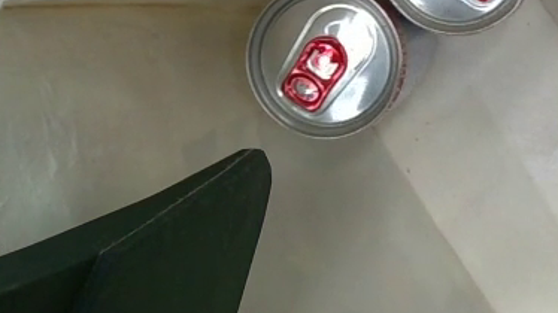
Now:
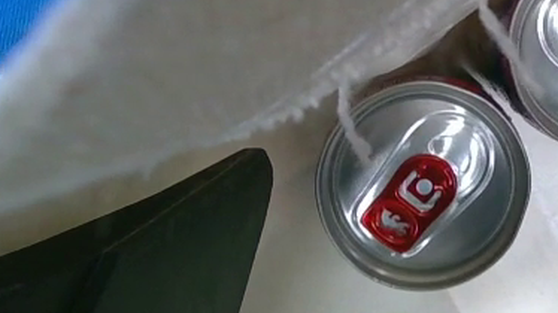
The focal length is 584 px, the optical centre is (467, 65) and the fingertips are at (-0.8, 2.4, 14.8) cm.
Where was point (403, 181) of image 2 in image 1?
[308, 57]
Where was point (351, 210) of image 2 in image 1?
[272, 83]
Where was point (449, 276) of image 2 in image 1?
[351, 128]
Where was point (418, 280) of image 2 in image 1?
[328, 132]
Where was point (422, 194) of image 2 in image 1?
[324, 66]
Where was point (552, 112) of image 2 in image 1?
[416, 5]
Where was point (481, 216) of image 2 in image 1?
[370, 80]
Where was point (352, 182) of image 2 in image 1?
[272, 61]
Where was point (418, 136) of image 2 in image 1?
[318, 24]
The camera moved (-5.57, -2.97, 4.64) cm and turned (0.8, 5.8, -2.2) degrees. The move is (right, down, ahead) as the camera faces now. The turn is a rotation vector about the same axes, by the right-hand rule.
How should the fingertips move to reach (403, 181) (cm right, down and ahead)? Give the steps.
In image 1: (308, 57)
Lens distortion: small
With the camera's turn undone = (308, 57) rotated by (-0.8, -5.8, 2.2) degrees = (243, 58)
Shift in x = 243 − 403 = -160 px
Pixels from centre = 243 − 467 = -224 px
Depth = (focal length × move right − pixels from centre × move ahead) / shift = (584 × (-5.57) − (-224) × 4.64) / (-160) = (-3252.88 − (-1039.36)) / (-160) = -2213.52 / (-160) = 13.8 cm
Right of the camera = (x − centre x) × depth / focal length = (403 − 467) × 13.8 / 584 = -1.5 cm
Down from the camera = (y − centre y) × depth / focal length = (181 − 65) × 13.8 / 584 = 2.7 cm
Offset = (right, down, depth) − fingertips = (-1.5, 2.7, 13.8) − (-0.8, 2.4, 14.8) = (-0.7, 0.3, -1.0) cm
Between the fingers? yes
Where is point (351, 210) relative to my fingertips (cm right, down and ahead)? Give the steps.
In image 1: (272, 83)
Lens distortion: small
With the camera's turn undone = (272, 83) rotated by (-0.8, -5.8, 2.2) degrees = (203, 83)
Shift in x = 203 − 351 = -148 px
Pixels from centre = 203 − 467 = -264 px
Depth = (focal length × move right − pixels from centre × move ahead) / shift = (584 × (-5.57) − (-264) × 4.64) / (-148) = (-3252.88 − (-1224.96)) / (-148) = -2027.92 / (-148) = 13.7 cm
Right of the camera = (x − centre x) × depth / focal length = (351 − 467) × 13.7 / 584 = -2.7 cm
Down from the camera = (y − centre y) × depth / focal length = (210 − 65) × 13.7 / 584 = 3.4 cm
Offset = (right, down, depth) − fingertips = (-2.7, 3.4, 13.7) − (-0.8, 2.4, 14.8) = (-1.9, 1.0, -1.1) cm
Between the fingers? yes
